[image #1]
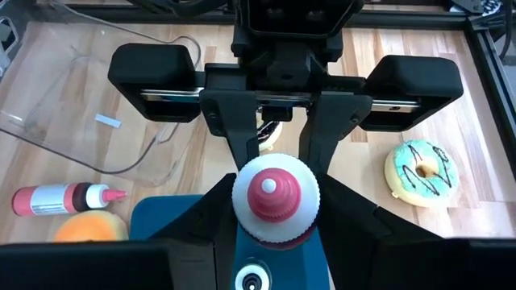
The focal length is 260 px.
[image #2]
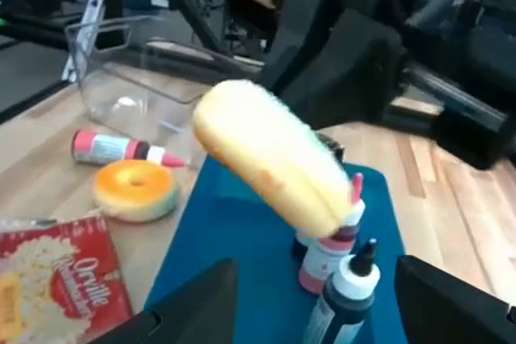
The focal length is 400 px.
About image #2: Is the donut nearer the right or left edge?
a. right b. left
b
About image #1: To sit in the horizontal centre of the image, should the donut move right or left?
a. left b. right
a
